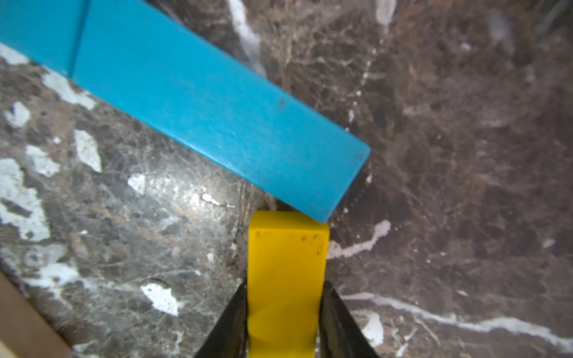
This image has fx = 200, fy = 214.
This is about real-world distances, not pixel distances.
Any idea how far the spot at pixel (79,270) is from the spot at pixel (311,257)? A rough figure will do.
Answer: 11cm
So how far away from us is the spot at pixel (311,257) in this picture? A rough figure will do.
Answer: 8cm
Where along the depth axis is the spot at pixel (365,245), counting from the camera? A rough figure will do.
Answer: 9cm
How far is the spot at pixel (65,276) from me, looking through this camera? A rough figure will do.
Answer: 9cm
I'd like the distance from the camera to the spot at pixel (79,270). A rough figure will do.
Answer: 9cm
Let me know the depth of the spot at pixel (79,133). A rough figure will do.
Answer: 8cm
In this photo, does the spot at pixel (97,206) lie less than 5.9cm from the point the shot was taken from?
Answer: No
